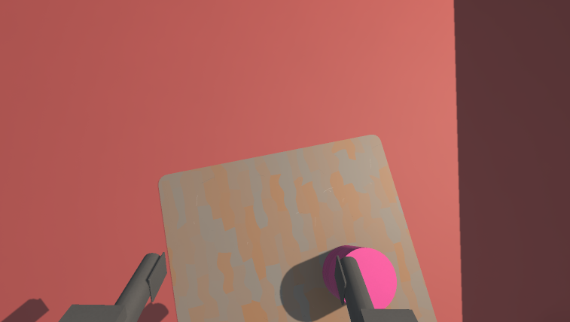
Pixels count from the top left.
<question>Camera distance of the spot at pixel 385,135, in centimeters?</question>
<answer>31.4 cm, roughly.</answer>
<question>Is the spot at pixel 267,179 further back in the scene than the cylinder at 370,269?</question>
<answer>yes</answer>
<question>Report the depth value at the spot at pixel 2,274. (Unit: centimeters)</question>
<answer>Depth: 24.3 cm.</answer>
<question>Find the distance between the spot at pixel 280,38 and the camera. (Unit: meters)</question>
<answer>Roughly 0.323 m.</answer>
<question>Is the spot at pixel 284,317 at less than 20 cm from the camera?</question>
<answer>no</answer>
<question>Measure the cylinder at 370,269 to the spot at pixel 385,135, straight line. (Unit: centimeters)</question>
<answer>13.8 cm or so.</answer>
